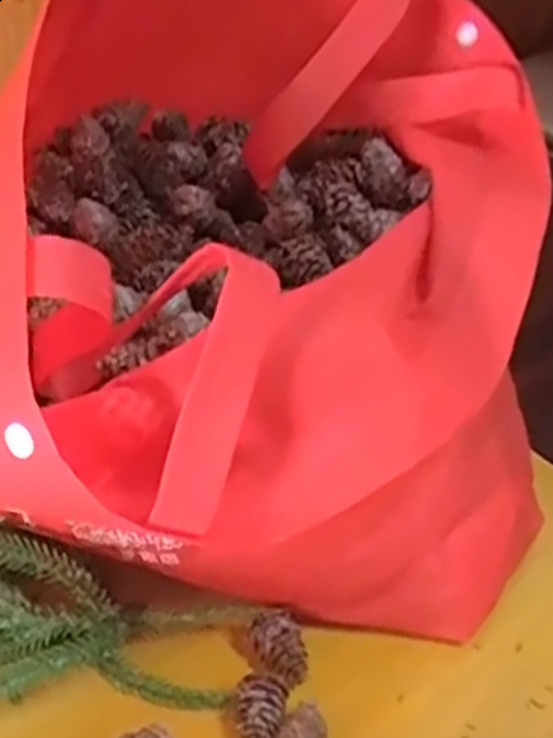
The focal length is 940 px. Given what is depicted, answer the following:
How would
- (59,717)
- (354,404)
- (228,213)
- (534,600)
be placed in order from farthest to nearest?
(228,213) > (534,600) > (59,717) > (354,404)

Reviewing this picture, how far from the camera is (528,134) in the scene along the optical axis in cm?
49.4

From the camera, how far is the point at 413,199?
0.494 m

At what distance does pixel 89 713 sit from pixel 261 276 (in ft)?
0.688

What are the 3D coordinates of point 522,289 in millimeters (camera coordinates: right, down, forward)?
(104, -33, 410)

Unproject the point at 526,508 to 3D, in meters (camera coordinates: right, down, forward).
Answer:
(0.121, 0.068, 0.462)

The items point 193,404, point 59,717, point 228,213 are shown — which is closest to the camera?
point 193,404

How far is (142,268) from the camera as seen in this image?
1.563 ft

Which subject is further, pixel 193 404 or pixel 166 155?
pixel 166 155

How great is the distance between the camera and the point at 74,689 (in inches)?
16.01

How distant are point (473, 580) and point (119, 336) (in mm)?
198

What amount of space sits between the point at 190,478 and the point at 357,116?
32.5 centimetres

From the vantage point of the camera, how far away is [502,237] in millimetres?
427

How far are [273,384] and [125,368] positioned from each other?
56 millimetres

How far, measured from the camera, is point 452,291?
1.363ft

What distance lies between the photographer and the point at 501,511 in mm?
440

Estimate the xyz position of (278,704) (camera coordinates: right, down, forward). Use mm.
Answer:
(1, 140, 385)

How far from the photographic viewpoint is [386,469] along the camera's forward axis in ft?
1.199

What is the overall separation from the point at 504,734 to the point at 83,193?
0.329 m

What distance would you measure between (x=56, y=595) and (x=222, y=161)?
0.909ft

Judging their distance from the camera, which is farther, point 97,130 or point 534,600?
point 97,130

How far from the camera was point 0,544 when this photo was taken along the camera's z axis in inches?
14.69

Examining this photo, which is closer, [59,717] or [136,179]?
[59,717]
